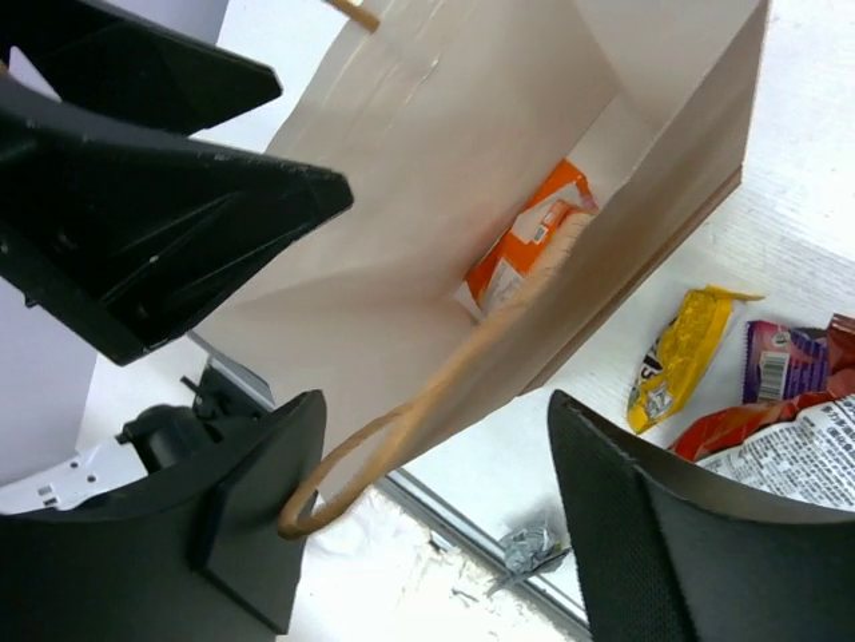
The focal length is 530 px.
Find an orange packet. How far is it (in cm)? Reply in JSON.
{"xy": [500, 273], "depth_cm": 39.2}
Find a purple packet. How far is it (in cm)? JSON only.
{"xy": [788, 357], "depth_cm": 31.5}
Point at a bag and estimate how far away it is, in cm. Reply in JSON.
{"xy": [449, 110], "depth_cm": 26.3}
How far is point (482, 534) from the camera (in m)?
0.47
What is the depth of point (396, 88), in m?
0.23
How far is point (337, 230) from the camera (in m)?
0.27
